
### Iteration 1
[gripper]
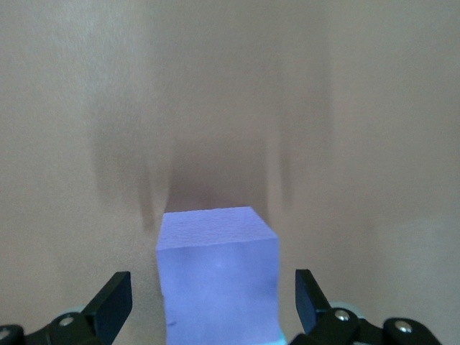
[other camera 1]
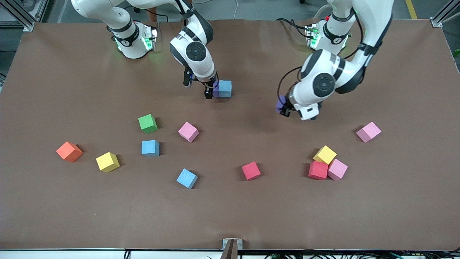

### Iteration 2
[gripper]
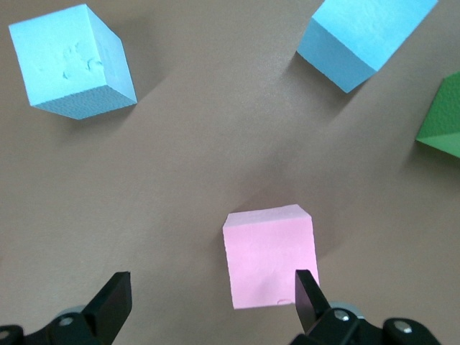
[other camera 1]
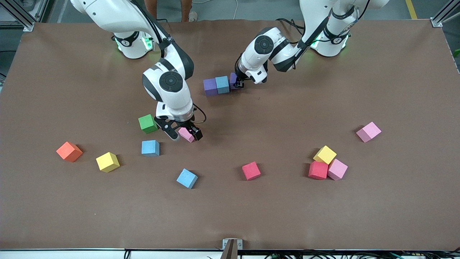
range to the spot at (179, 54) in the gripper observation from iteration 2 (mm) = 252
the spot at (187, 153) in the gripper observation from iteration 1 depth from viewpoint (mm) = 184
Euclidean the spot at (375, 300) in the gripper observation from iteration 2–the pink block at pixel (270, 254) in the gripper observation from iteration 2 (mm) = 131
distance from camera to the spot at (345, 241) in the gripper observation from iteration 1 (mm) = 213
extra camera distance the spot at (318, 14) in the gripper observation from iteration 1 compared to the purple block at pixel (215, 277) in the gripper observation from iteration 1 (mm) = 54
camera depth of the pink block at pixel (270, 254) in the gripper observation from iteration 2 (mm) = 195
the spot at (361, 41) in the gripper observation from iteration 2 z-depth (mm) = 188
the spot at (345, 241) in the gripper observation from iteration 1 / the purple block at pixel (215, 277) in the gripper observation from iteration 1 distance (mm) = 126
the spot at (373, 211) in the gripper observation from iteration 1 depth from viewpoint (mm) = 214
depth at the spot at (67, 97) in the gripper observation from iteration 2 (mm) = 200
